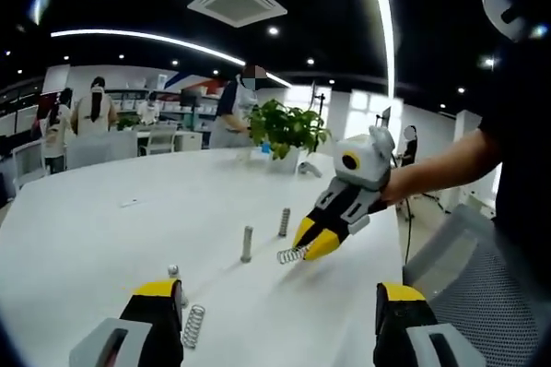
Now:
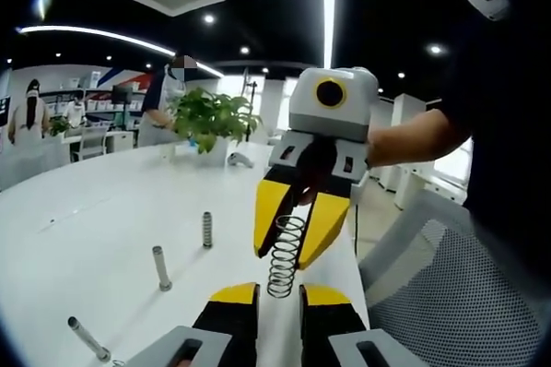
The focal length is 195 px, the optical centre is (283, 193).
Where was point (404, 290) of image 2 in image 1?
[436, 291]
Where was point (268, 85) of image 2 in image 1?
[335, 96]
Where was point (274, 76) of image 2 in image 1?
[340, 89]
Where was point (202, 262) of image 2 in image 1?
[277, 246]
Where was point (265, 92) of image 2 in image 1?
[332, 104]
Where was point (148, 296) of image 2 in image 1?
[229, 265]
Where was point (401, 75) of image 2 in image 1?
[461, 90]
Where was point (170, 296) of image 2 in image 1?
[249, 267]
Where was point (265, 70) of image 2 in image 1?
[332, 82]
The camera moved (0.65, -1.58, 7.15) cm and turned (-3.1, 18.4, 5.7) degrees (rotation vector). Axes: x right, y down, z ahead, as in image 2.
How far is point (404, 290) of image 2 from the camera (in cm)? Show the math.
Same point in image 1: (436, 291)
Lens distortion: too large to triangulate
Depth ~ 21.5 cm
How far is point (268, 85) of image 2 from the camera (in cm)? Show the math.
Same point in image 1: (335, 96)
Lens distortion: too large to triangulate
Depth ~ 475.0 cm
